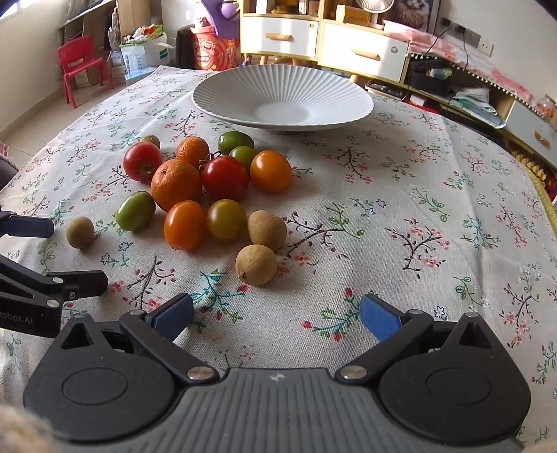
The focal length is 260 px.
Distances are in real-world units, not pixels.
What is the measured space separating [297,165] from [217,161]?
74 mm

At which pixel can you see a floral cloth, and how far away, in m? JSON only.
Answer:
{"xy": [435, 209], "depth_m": 0.200}

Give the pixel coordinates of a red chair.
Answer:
(82, 66)

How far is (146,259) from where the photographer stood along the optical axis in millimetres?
166

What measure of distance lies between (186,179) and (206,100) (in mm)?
133

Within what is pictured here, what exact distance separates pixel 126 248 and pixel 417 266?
21.3 centimetres

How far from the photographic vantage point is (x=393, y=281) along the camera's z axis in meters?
0.16

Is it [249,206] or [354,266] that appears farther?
[249,206]

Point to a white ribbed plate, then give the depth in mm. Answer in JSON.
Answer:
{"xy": [244, 84], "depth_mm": 301}

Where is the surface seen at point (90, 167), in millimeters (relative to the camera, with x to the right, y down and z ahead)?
(-214, -80, 235)

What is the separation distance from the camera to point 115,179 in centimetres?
22.0

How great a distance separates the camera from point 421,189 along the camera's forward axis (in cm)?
21.6

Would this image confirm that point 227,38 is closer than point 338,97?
No

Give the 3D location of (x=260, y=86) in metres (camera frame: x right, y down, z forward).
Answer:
(-0.021, -0.203, 0.308)

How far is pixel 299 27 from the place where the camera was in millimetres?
834

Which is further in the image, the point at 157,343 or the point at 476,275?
the point at 476,275

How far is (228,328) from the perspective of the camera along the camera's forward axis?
0.14m

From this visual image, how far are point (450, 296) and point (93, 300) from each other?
24.7 cm

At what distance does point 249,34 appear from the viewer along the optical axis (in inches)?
36.30

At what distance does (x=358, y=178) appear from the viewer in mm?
223
